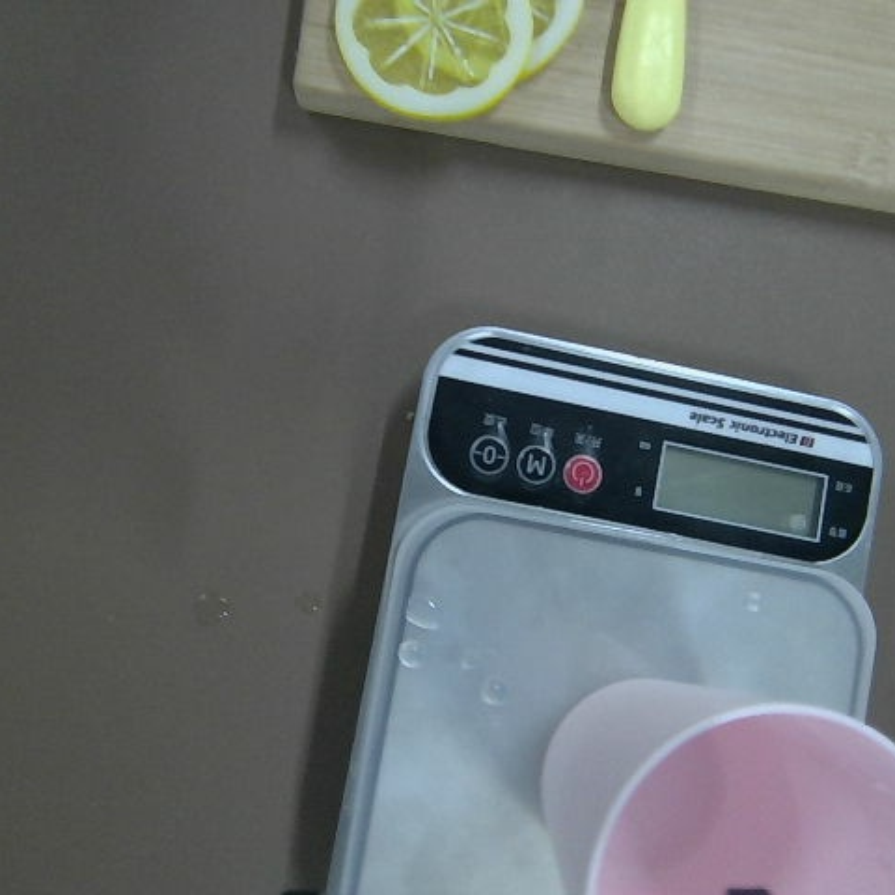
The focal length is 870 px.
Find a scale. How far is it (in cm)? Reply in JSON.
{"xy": [614, 517], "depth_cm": 26.3}
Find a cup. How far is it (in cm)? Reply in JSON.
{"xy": [817, 810], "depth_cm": 20.7}
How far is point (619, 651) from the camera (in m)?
0.245
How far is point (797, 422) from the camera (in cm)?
27.2
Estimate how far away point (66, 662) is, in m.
0.265
